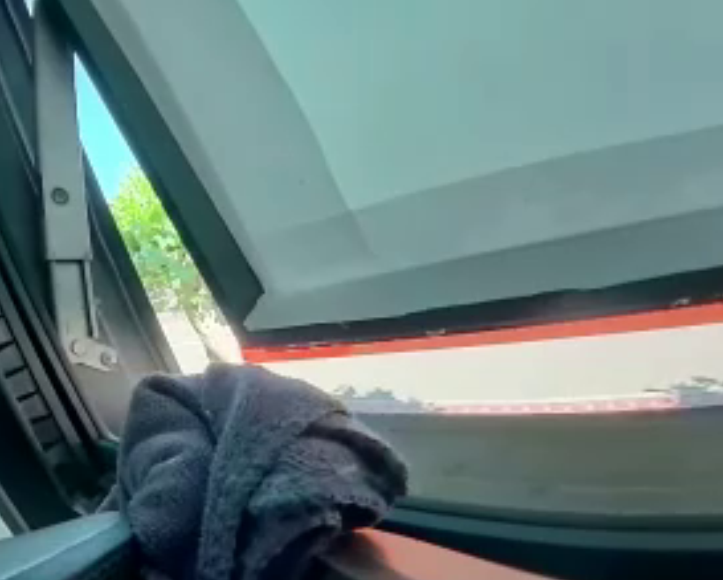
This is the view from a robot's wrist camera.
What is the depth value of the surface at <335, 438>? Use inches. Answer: 3.1in.
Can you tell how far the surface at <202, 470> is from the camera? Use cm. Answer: 7.7cm.
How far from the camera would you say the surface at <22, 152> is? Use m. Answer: 0.185m.
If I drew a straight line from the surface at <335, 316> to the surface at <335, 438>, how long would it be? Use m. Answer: 0.169m.
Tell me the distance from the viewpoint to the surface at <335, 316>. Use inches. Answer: 9.7in.
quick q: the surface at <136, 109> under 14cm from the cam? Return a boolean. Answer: False
